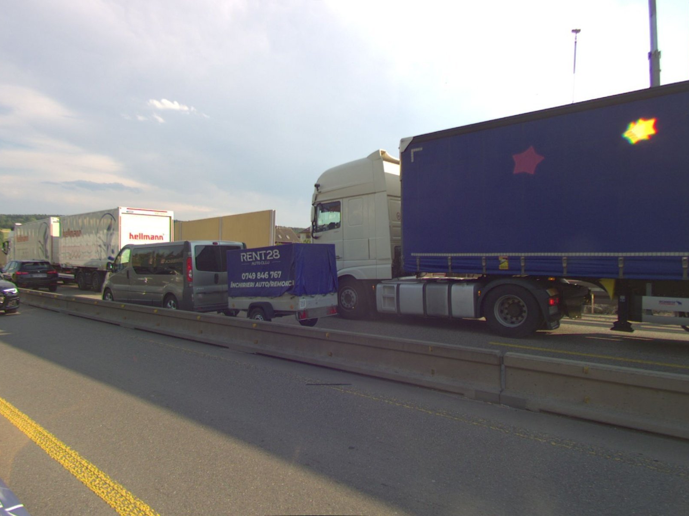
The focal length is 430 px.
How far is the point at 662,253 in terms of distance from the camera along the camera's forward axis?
6734 mm

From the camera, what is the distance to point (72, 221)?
2130 cm

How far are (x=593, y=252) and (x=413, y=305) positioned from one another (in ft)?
11.4

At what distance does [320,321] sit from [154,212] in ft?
43.8

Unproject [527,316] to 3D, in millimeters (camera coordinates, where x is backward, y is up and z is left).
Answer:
(-8186, -1064, -3389)

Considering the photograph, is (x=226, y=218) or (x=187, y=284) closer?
(x=187, y=284)

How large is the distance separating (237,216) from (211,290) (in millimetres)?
18138

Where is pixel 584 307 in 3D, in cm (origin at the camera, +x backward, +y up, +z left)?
(-787, -85, -424)

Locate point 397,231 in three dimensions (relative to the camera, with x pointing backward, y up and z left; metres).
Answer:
(-9.50, 0.57, -1.16)

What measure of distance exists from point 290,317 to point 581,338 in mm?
5051

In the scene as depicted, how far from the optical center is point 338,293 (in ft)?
25.0

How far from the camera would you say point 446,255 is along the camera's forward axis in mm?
8835

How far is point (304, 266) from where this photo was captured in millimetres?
7645

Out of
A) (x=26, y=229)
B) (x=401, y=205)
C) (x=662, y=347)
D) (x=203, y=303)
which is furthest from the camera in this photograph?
(x=26, y=229)

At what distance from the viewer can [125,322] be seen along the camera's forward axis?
9.28 metres

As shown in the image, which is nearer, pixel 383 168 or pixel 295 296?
pixel 295 296

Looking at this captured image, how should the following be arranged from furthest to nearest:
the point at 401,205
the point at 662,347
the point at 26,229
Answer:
the point at 26,229
the point at 401,205
the point at 662,347

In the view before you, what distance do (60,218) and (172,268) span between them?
59.6 ft

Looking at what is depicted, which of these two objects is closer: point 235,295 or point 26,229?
point 235,295

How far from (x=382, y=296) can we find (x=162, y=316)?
4.71m

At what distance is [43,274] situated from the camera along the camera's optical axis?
1885cm

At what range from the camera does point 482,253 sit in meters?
8.38

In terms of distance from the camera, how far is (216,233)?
27.9 m
